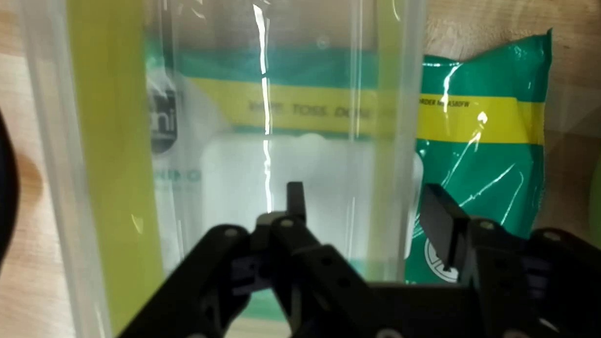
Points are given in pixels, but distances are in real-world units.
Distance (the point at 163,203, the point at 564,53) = 0.237 metres
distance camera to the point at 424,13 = 0.201 metres
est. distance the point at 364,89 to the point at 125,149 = 0.123 metres
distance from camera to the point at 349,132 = 0.172 metres
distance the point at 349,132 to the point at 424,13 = 0.089 metres
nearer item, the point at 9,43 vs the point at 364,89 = the point at 364,89
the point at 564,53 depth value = 0.203 metres
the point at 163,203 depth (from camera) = 0.189 metres
